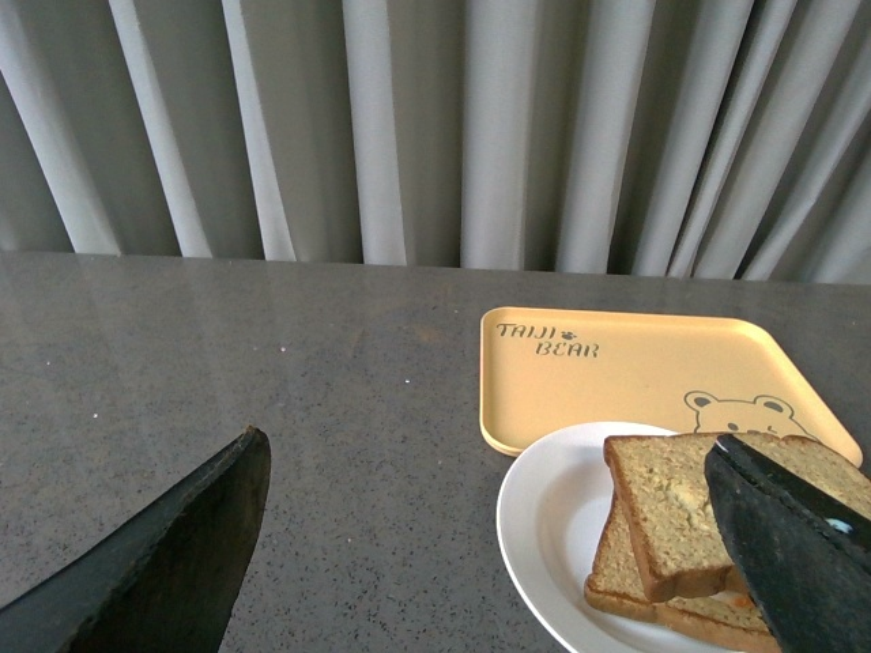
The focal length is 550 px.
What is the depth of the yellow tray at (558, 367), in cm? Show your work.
True size: about 30.2 cm
Edge pixels: (481, 380), (814, 390)
Size in pixels = sqrt((814 - 481)^2 + (390 - 380)^2) = 333 px
Depth = focal length * true size / size in pixels = 550 * 30.2 / 333 = 49.9 cm
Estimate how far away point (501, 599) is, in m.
0.33
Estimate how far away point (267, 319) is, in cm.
61.7
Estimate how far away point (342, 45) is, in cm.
60.1
